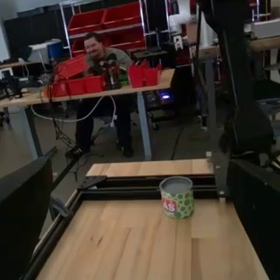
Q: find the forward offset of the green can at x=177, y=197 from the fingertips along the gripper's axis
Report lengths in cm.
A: Approximately 35.7 cm.
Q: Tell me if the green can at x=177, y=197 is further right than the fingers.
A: Yes.
